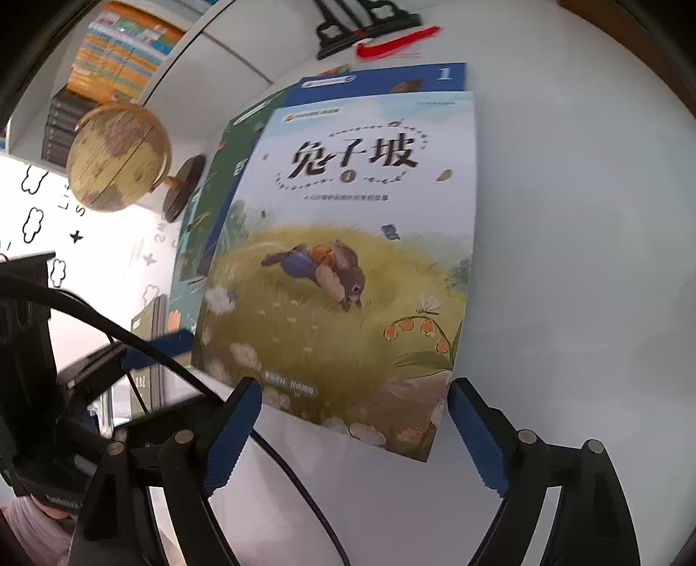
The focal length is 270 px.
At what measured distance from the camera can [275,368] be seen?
0.139 metres

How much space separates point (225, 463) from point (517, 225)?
15.7 cm

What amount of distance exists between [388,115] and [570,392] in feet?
0.628

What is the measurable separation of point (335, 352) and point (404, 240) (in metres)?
0.064

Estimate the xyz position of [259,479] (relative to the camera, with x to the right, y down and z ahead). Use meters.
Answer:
(-0.070, 0.130, 0.163)

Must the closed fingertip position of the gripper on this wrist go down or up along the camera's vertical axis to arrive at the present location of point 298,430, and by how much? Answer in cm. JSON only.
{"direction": "down", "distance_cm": 4.1}

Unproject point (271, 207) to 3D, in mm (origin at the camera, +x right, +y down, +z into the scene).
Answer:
(-53, -66, 162)

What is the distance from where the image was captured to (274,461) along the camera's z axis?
0.158 metres

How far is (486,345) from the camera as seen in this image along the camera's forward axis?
109 millimetres

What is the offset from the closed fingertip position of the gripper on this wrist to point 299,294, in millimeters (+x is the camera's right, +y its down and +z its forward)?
(-30, -43, 12)

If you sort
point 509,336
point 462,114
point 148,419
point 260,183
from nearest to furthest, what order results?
point 148,419 → point 509,336 → point 462,114 → point 260,183

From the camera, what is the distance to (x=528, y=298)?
0.335ft

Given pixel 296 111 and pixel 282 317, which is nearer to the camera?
pixel 282 317

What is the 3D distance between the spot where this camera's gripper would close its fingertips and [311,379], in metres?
0.021

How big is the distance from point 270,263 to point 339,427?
9.9cm

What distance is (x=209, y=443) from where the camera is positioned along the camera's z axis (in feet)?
0.212

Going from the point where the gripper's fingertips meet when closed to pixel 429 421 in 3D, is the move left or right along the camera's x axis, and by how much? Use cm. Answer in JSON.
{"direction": "right", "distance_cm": 3.2}

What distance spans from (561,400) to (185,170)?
1.776 feet

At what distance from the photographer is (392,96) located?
147mm

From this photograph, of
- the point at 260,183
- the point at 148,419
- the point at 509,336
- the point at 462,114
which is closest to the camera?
the point at 148,419

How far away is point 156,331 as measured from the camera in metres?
0.294

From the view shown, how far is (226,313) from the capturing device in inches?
6.24

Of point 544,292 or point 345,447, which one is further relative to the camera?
point 345,447

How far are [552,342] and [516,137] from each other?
117 millimetres

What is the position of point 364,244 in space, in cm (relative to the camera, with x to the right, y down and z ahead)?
(0.6, -3.2, 13.3)

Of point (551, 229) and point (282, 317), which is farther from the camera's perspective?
point (282, 317)

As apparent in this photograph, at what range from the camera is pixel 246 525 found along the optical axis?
16.2 centimetres
